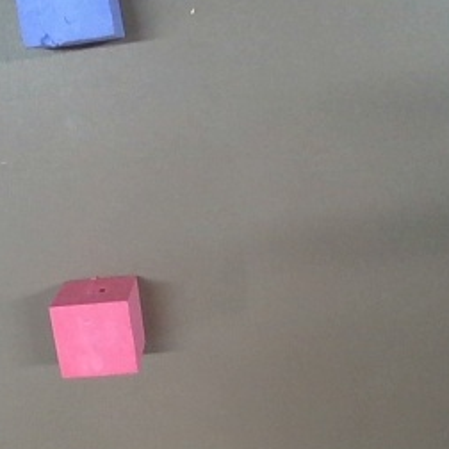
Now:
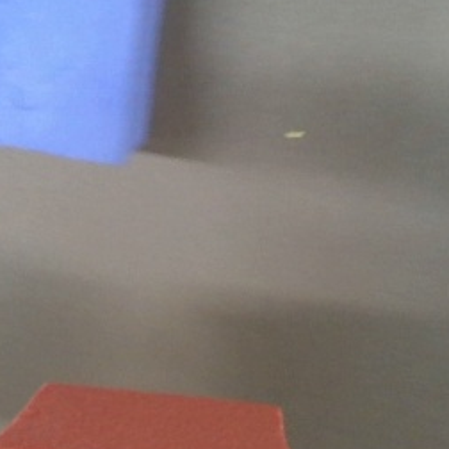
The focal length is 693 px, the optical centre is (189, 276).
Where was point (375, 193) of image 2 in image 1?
[240, 27]
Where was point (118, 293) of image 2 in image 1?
[136, 118]
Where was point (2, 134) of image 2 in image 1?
[64, 37]
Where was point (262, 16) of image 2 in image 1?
out of view
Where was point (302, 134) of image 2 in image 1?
[197, 10]
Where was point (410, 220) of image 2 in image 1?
[262, 35]
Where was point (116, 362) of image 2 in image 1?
[146, 156]
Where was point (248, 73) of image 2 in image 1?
out of view
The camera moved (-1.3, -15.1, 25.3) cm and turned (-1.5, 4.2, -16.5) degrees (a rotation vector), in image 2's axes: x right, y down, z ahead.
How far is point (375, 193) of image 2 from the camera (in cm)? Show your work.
Match in image 1: (240, 27)
Lens distortion: small
Without the rotation = (240, 27) rotated by (1.5, -4.2, 16.5) degrees = (261, 26)
Shift in y = 26 - 193 = -167 px
Pixels from centre = 26 - 276 = -250 px
Depth = (focal length * move down - pixels from centre * move ahead) / shift = (693 * (-15.1) - (-250) * 25.3) / (-167) = (-10464.3 - (-6325)) / (-167) = -4139.3 / (-167) = 24.8 cm
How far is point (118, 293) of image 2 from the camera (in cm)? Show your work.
Match in image 1: (136, 118)
Lens distortion: small
Without the rotation = (136, 118) rotated by (1.5, -4.2, 16.5) degrees = (135, 82)
Shift in y = 82 - 293 = -211 px
Pixels from centre = 82 - 276 = -194 px
Depth = (focal length * move down - pixels from centre * move ahead) / shift = (693 * (-15.1) - (-194) * 25.3) / (-211) = (-10464.3 - (-4908.2)) / (-211) = -5556.1 / (-211) = 26.3 cm
